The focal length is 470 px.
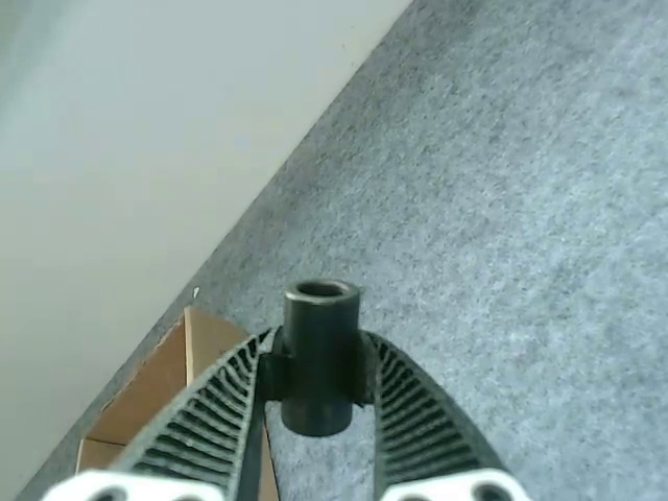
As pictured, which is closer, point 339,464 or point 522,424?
point 522,424

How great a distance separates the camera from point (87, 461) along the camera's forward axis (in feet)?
1.16

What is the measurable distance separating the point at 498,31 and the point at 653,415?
0.24 meters

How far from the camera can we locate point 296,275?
1.128 feet

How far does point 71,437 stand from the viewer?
1.746 ft

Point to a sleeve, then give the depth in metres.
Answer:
[321,308], 0.112 metres

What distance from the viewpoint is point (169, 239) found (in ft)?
1.49

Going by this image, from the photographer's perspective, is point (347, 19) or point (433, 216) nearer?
point (433, 216)

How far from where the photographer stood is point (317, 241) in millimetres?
343

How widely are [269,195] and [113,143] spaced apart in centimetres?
13.6

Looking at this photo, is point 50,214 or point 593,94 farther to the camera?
point 50,214

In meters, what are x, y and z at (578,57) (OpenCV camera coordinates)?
(0.118, -0.098, 0.238)

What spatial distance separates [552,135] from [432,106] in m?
0.10

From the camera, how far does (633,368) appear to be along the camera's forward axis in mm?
159

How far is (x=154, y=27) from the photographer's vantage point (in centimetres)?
35.9

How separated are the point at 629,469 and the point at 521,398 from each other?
0.140ft

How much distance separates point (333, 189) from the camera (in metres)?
0.36

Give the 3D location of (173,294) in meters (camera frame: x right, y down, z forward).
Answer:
(-0.178, 0.046, 0.490)
